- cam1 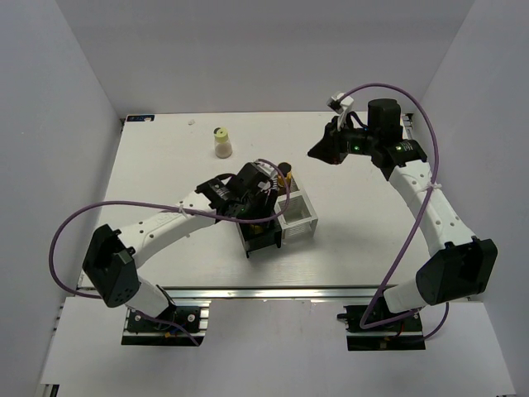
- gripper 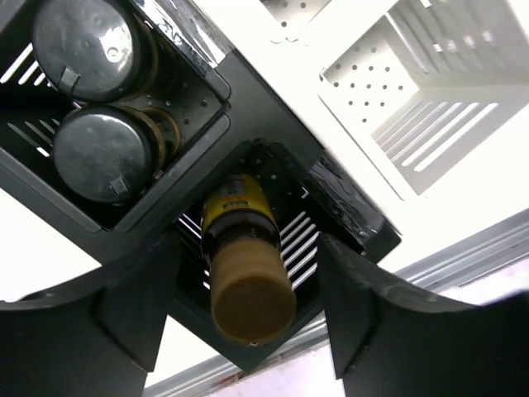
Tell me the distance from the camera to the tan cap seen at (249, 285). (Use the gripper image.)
approx. 103 millimetres
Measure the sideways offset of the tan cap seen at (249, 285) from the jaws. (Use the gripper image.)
3 millimetres right
